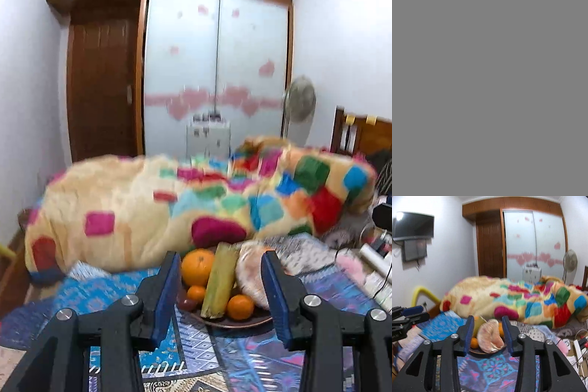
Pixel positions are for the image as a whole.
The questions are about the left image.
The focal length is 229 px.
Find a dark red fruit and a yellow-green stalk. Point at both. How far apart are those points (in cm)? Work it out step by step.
Dark red fruit: at (186, 303), depth ≈ 30.1 cm
Yellow-green stalk: at (219, 281), depth ≈ 30.4 cm
Gap in the image plane ≈ 6.0 cm
Depth gap = 30.4 − 30.1 = 0.3 cm
Straight-line distance = √(gap in the image plane² + depth gap²) = √(6.0² + 0.3²) = 6.0 cm
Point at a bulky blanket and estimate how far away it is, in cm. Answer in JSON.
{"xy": [184, 205], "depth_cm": 64.7}
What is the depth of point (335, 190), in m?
0.717
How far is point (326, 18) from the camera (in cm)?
139.9
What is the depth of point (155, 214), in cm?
63.6
